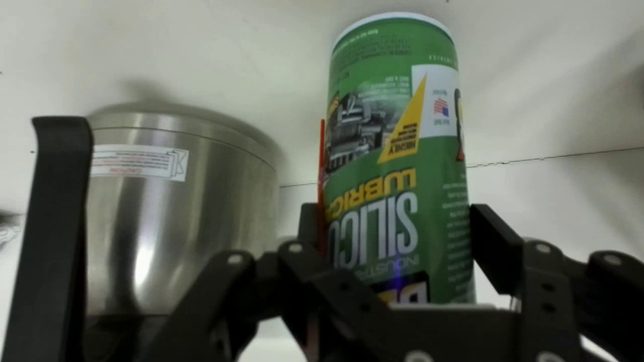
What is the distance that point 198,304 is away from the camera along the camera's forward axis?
0.094 m

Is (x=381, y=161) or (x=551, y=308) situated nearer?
(x=551, y=308)

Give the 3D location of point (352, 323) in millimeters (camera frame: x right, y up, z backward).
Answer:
(6, -31, -81)

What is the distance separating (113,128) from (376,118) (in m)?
0.164

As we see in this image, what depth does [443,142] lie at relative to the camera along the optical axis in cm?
14.6

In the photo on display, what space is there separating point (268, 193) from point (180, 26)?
0.127 m

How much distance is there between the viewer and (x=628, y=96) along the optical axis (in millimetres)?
247

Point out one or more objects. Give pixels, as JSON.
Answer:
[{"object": "thin red tube", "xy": [321, 156]}]

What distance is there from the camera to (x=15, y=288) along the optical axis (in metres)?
0.146

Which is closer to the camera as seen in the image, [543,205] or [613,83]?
[613,83]

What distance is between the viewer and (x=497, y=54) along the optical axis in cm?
20.7

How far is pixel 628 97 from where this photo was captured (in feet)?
0.815

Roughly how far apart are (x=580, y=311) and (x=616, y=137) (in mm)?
254

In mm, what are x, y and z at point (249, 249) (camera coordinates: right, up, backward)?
(-50, -44, -245)

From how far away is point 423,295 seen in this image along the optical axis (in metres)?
0.125

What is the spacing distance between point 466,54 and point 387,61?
77 millimetres

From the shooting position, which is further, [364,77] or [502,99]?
[502,99]

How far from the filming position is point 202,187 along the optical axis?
225 millimetres
